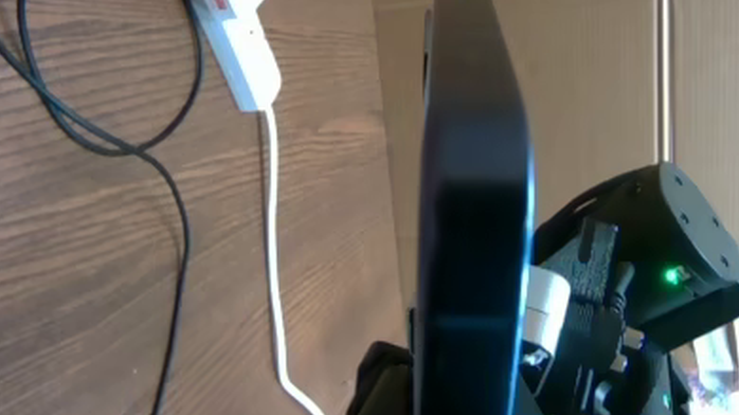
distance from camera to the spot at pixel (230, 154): 24 in
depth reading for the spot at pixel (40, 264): 16 in
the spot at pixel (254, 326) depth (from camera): 26 in
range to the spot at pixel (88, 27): 18 in
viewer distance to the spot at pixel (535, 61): 36 in
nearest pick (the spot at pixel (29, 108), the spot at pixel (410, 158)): The spot at pixel (29, 108)
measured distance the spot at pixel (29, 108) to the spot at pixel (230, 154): 9 in
